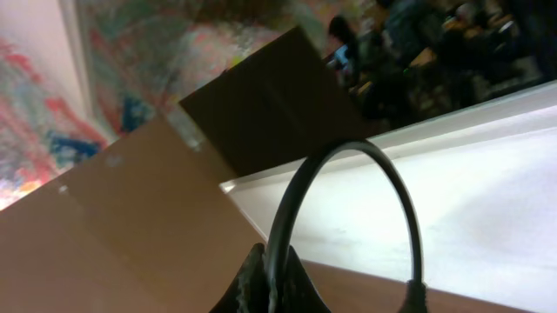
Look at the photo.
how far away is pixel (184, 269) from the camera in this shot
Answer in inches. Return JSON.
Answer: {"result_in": 39.3}
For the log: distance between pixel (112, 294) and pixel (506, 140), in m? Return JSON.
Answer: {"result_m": 1.063}
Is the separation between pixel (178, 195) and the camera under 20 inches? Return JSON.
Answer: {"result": false}
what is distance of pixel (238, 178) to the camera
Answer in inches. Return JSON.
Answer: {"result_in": 42.6}
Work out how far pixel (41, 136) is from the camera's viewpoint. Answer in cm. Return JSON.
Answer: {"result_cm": 216.6}
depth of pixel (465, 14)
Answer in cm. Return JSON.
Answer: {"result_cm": 196.6}
